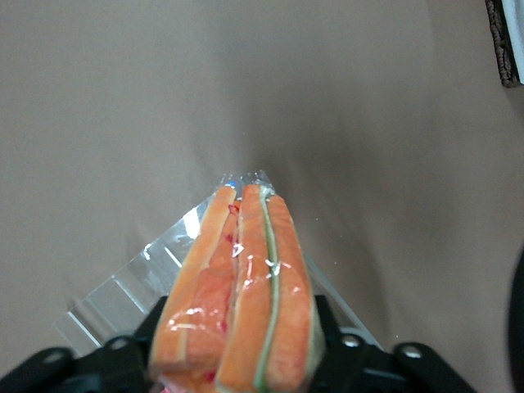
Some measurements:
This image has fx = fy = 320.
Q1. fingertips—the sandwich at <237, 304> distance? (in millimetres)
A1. 47 mm

